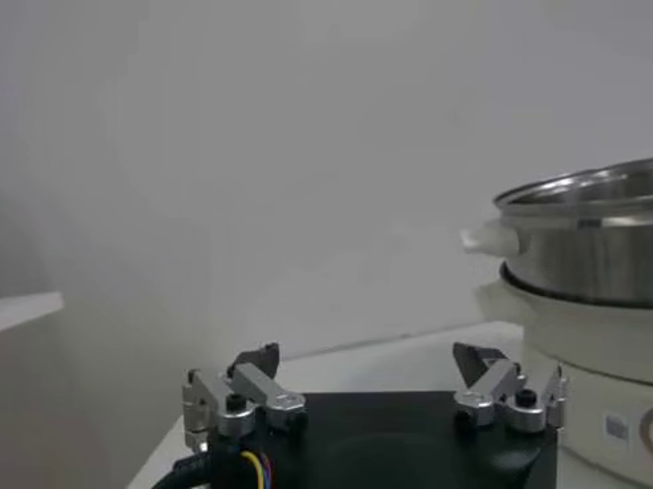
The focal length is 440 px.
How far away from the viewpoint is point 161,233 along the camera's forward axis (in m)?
0.726

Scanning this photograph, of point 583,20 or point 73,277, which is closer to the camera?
point 583,20

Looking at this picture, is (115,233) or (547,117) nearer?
(547,117)

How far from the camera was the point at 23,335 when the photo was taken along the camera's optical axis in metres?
0.780

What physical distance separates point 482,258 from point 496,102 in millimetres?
237

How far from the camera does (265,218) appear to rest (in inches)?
27.88

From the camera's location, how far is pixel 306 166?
27.08 inches

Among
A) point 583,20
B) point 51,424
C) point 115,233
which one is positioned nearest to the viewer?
point 583,20

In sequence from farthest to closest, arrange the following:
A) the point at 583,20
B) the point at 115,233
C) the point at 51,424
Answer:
the point at 51,424 → the point at 115,233 → the point at 583,20

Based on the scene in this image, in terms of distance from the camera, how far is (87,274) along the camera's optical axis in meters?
0.749

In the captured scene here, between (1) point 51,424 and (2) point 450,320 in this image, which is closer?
(2) point 450,320

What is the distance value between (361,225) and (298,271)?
127 millimetres

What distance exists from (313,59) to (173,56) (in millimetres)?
213

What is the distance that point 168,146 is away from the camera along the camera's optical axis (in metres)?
0.699

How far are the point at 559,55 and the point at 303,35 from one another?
374mm

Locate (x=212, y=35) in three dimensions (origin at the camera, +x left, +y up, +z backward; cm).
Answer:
(17.0, 31.2, -66.3)

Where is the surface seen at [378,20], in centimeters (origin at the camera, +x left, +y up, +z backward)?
(-7.6, 32.6, -64.1)

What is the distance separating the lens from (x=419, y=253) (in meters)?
0.699

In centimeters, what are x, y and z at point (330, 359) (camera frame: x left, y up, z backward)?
(-0.7, -18.6, -70.7)

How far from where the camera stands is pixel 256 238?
716 millimetres

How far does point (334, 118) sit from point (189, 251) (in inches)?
12.50

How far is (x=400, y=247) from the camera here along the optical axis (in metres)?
0.700

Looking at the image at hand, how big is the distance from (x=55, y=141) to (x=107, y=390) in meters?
0.433
